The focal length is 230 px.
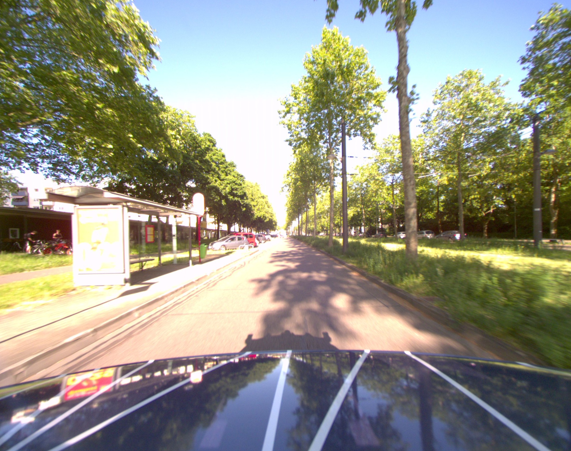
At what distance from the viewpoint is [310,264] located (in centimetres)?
1201

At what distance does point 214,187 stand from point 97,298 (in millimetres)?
20412

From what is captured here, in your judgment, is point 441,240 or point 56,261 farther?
point 441,240

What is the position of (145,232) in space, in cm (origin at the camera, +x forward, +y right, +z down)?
(967, -580, 30)

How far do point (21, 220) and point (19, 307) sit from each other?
79.8 feet

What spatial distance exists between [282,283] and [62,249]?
17497 mm

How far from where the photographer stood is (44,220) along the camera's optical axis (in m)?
23.2

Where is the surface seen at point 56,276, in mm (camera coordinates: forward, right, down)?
(8800, -8677, 1948)

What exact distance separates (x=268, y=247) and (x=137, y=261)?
20.8 metres

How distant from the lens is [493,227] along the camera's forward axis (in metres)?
36.7

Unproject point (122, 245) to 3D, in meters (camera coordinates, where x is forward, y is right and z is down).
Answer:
(6.31, -4.41, 0.55)

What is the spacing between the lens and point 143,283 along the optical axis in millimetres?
7417

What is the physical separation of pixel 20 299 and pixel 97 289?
138 centimetres

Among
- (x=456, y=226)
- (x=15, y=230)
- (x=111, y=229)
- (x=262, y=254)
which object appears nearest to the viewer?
(x=111, y=229)

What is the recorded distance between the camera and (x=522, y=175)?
24034 millimetres

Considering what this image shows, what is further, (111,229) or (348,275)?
(348,275)

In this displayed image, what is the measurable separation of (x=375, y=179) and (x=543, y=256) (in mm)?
23926

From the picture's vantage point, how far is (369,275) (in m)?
7.60

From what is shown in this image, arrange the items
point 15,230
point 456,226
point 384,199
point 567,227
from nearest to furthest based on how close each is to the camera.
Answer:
point 15,230, point 567,227, point 456,226, point 384,199

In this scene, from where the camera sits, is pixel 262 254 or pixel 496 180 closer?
pixel 262 254

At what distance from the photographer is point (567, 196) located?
22562 mm

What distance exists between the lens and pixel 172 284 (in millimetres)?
7358

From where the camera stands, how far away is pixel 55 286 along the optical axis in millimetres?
6742
